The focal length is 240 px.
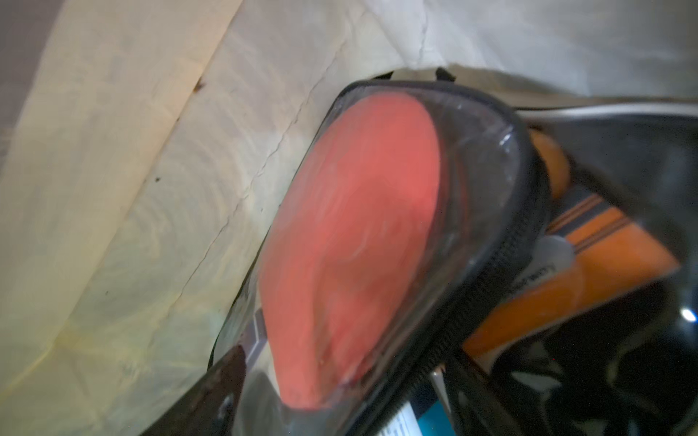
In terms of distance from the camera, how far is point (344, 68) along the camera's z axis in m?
0.196

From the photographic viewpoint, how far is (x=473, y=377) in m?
0.076

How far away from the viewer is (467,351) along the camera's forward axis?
8.8 centimetres

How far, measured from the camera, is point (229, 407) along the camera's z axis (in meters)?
0.083

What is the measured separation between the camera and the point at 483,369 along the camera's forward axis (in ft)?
0.262

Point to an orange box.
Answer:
(566, 282)

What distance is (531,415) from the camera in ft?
0.248

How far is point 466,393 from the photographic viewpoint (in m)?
0.078

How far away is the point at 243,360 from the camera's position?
0.092m
